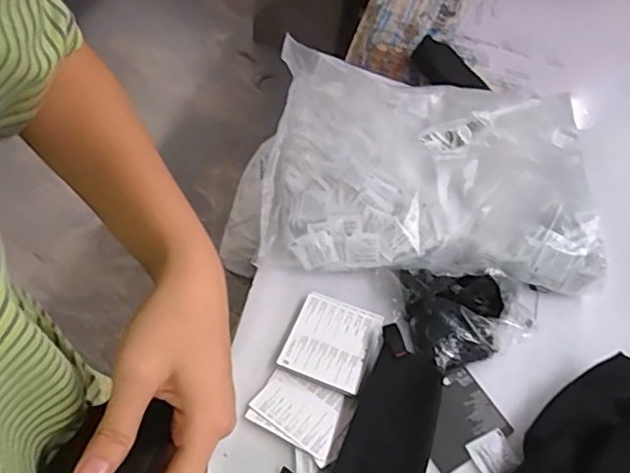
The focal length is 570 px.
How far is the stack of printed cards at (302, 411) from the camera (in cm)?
57.9
